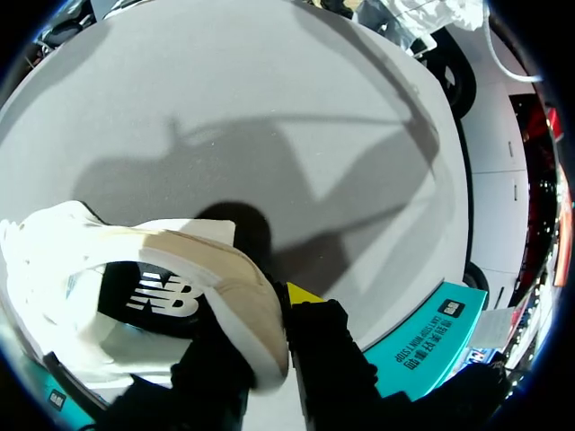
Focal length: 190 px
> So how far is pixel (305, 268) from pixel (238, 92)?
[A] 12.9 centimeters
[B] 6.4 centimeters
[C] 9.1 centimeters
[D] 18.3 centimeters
D
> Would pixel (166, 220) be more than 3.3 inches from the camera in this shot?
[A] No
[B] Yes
B
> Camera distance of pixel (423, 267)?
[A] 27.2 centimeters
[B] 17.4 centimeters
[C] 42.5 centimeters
A
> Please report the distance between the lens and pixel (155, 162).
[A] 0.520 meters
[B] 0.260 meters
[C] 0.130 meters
C
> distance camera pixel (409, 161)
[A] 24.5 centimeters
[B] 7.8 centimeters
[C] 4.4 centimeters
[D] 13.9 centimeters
A
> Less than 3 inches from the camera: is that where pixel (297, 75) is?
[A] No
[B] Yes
A
